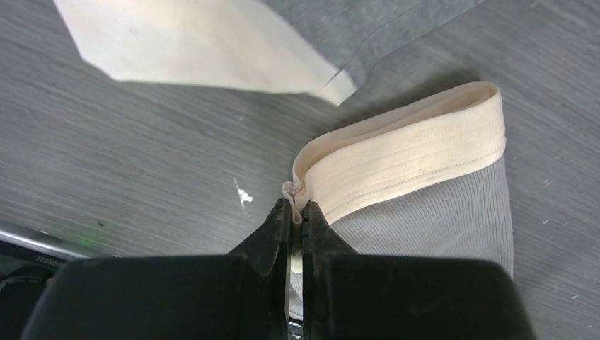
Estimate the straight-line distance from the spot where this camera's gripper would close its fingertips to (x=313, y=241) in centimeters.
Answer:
5.7

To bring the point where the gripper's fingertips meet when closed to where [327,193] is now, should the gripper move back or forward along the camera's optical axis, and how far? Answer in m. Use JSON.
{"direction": "forward", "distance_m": 0.021}

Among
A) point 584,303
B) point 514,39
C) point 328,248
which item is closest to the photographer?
point 328,248

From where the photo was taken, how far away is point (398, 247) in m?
0.216

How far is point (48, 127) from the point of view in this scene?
17.2 cm

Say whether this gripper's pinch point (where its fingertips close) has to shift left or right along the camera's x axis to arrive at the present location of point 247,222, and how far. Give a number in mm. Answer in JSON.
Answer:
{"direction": "left", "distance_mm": 32}

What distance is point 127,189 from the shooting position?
19.5 cm

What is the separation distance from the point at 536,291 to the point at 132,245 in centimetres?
31.1

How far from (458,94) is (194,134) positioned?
0.140m

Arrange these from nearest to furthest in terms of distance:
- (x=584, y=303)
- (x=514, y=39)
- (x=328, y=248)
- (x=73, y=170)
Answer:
(x=328, y=248)
(x=514, y=39)
(x=73, y=170)
(x=584, y=303)

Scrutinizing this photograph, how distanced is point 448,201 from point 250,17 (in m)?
0.155

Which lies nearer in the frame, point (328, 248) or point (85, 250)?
point (328, 248)

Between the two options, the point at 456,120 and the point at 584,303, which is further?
the point at 584,303

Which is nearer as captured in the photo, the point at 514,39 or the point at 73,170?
the point at 514,39

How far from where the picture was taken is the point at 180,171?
186mm

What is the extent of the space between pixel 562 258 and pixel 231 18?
10.51 inches

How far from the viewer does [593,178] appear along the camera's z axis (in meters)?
0.180

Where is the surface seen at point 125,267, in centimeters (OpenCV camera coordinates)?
(-1.9, 1.1, 3.3)

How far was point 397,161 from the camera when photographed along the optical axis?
169 millimetres

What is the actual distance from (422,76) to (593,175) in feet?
0.414

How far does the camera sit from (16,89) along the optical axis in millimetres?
161

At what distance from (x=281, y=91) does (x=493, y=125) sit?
0.107 m

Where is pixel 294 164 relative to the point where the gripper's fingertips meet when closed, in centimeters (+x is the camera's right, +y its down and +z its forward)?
(0.0, -2.2, 1.4)

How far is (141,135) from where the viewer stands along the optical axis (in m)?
0.173

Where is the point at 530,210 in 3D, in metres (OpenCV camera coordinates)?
(0.148, 0.025, 0.194)

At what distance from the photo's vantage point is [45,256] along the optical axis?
0.756 feet

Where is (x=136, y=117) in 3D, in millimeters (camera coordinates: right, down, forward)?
(-90, -30, 168)
